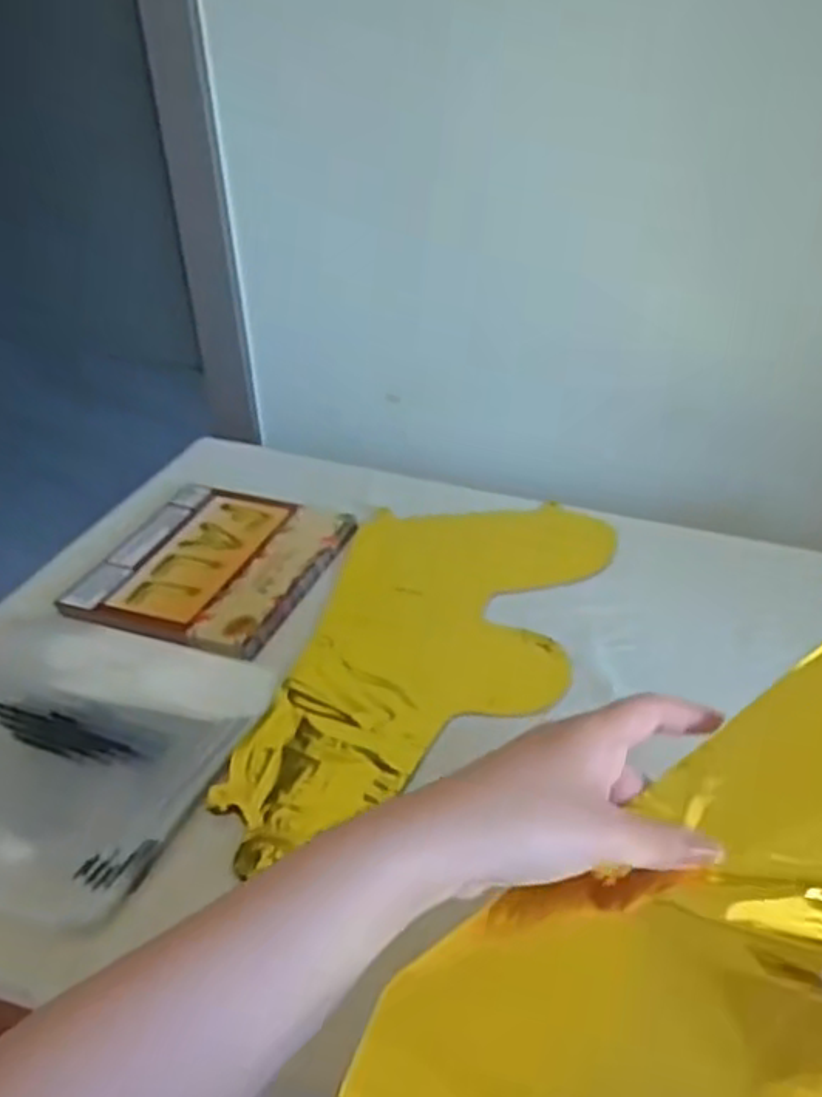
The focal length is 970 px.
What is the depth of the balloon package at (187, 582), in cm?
79.4
